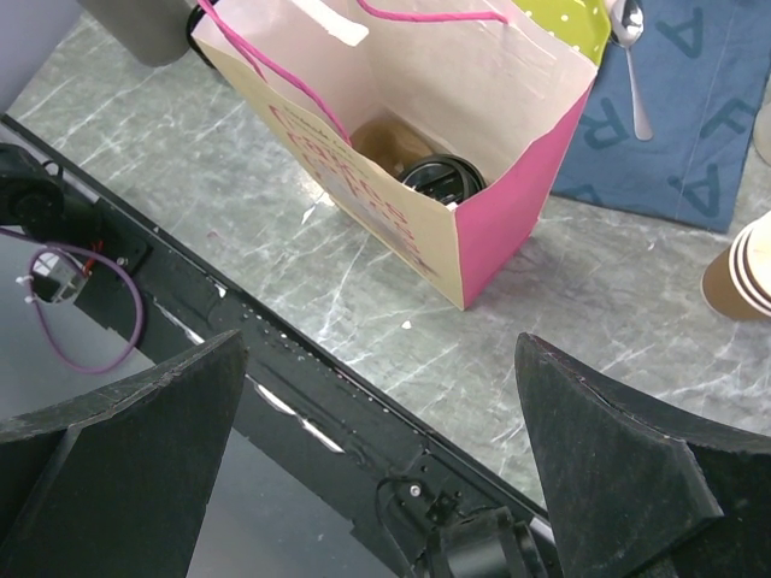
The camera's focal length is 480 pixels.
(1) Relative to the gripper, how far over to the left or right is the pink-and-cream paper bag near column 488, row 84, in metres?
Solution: right: 0.071
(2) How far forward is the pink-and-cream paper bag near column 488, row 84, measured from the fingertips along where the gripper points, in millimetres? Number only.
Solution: 249
